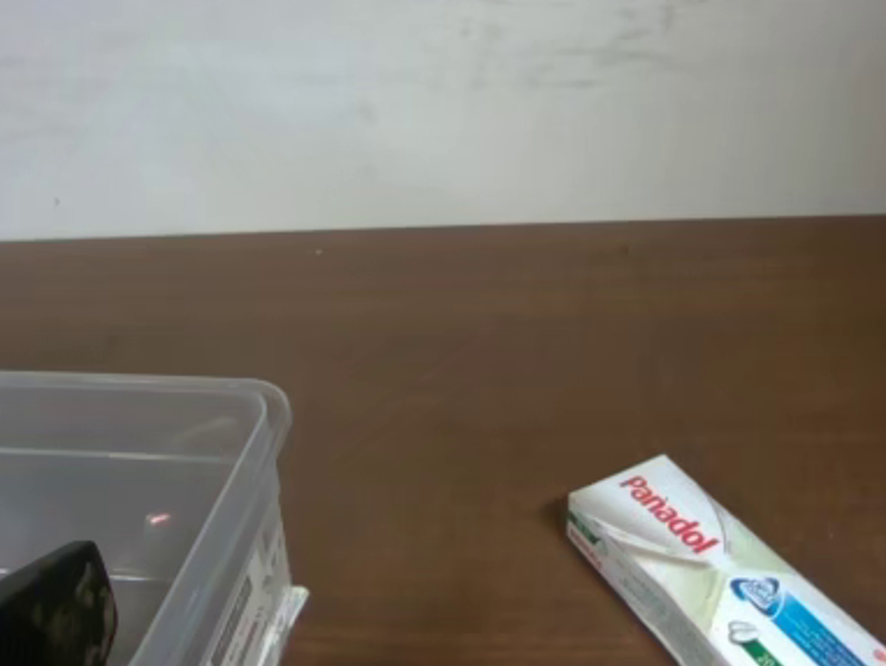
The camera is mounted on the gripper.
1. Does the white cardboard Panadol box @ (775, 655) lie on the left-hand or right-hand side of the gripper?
right
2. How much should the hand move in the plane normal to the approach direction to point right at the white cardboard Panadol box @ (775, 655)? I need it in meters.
right by 0.096 m, down by 0.129 m
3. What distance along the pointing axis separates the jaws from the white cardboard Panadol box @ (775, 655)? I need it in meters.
0.100 m
